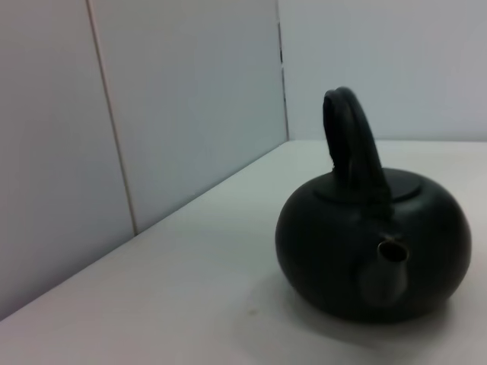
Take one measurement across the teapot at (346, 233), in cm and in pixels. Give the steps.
Physical size ≈ 11.6 cm
Edge pixels: (292, 286), (411, 172)
Apparent size = sqrt((411 - 292)^2 + (286 - 172)^2) = 165 px
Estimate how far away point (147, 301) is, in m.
0.376
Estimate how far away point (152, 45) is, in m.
0.506
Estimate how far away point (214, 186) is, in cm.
63.2
